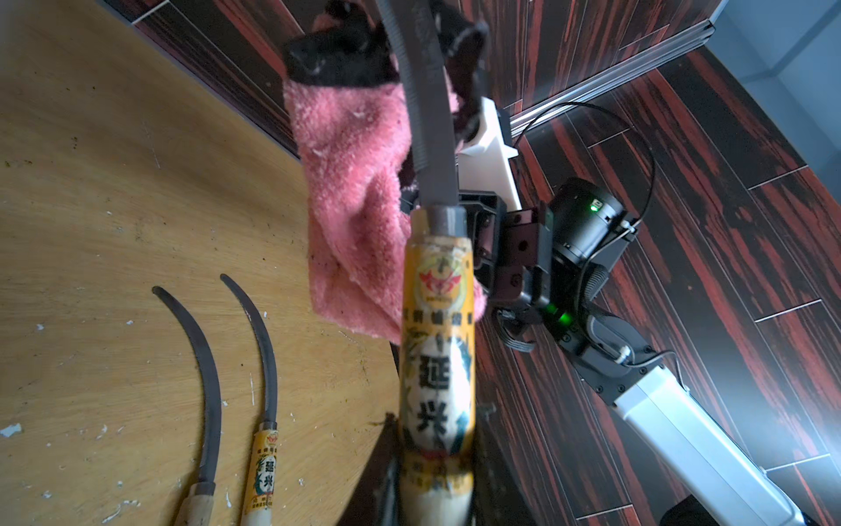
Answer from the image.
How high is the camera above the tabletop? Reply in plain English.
The lens's height over the tabletop is 27.7 cm.
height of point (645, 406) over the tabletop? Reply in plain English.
Relative to the tabletop, the height of point (645, 406) is 35.8 cm.
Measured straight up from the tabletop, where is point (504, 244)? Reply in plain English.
Point (504, 244) is 29.0 cm above the tabletop.
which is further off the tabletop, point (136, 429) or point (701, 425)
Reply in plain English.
The one that's higher is point (701, 425).
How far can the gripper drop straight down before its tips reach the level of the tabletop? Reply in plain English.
The fingertips are 24.0 cm off the tabletop.
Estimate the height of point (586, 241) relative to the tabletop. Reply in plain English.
Measured up from the tabletop, point (586, 241) is at 35.5 cm.
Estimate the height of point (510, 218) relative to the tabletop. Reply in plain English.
Relative to the tabletop, the height of point (510, 218) is 30.1 cm.
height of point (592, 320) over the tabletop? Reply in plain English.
Point (592, 320) is 33.7 cm above the tabletop.
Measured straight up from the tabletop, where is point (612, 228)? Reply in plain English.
Measured up from the tabletop, point (612, 228) is at 38.0 cm.
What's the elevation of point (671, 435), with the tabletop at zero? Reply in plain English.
Measured up from the tabletop, point (671, 435) is at 37.0 cm.
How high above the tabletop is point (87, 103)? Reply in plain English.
Point (87, 103) is 0.0 cm above the tabletop.
